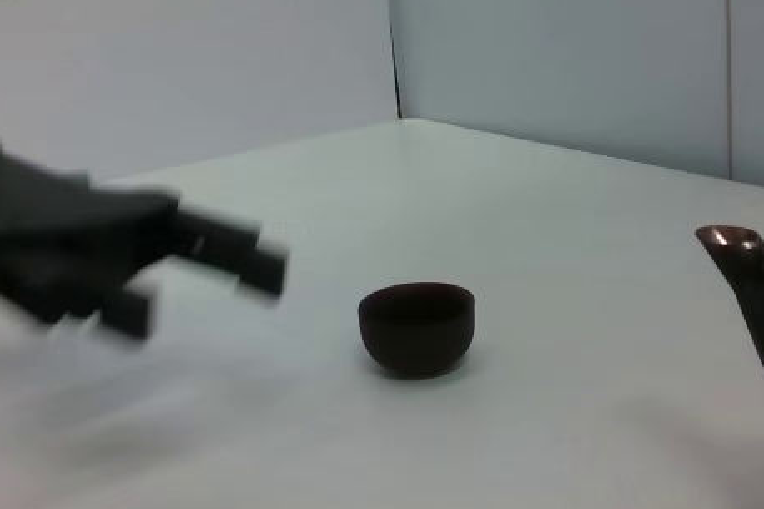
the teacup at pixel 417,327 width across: 4.9 cm
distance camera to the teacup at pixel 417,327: 41.7 cm
